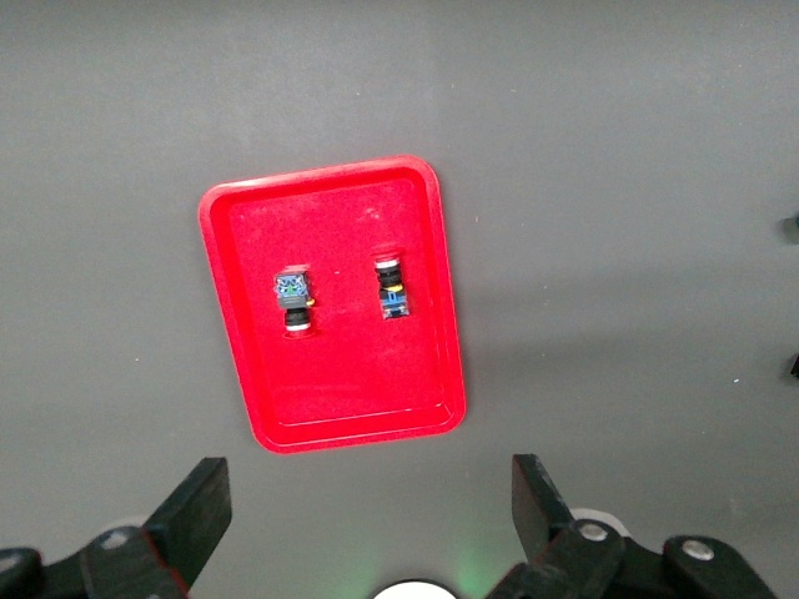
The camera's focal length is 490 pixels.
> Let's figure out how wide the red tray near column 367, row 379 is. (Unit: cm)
26.5
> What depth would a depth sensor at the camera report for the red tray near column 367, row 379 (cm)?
60.8
